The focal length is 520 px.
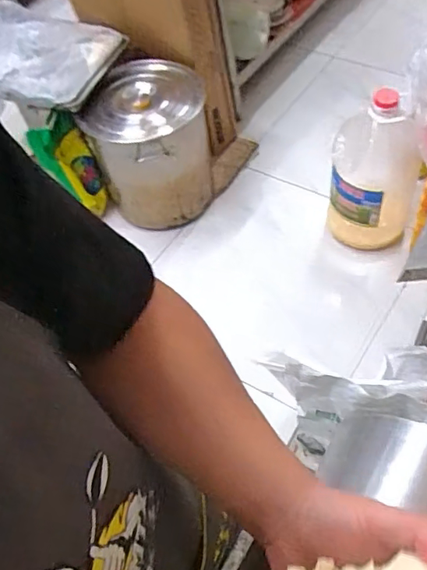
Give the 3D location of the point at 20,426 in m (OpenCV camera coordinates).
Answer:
(-0.093, 0.069, 0.250)

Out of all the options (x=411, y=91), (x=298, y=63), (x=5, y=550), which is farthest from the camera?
(x=298, y=63)

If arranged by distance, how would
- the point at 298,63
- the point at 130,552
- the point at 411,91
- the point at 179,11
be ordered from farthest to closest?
1. the point at 298,63
2. the point at 179,11
3. the point at 411,91
4. the point at 130,552

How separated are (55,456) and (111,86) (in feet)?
5.173

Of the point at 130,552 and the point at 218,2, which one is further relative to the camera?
the point at 218,2

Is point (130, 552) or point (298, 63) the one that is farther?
point (298, 63)

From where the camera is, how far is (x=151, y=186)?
68.48 inches

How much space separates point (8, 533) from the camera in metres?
0.239

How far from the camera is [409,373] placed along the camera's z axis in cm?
125.0

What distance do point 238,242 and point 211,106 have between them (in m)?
0.493

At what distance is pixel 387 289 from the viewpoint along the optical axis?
5.725 ft

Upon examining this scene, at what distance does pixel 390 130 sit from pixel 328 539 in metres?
1.392

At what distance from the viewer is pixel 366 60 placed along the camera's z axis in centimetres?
226.7

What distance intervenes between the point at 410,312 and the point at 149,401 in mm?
1522

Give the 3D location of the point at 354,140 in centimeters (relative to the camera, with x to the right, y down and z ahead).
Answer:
(42.4, -42.3, 158.1)

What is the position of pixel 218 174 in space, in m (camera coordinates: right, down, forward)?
(0.025, -0.429, 2.125)

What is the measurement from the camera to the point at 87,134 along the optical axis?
1.633m

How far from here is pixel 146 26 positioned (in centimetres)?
173.0

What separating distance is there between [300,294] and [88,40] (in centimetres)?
104.7

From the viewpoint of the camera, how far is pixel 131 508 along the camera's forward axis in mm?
329

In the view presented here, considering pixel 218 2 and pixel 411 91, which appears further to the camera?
pixel 218 2

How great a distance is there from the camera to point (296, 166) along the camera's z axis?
2011mm

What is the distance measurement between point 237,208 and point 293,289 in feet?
1.164
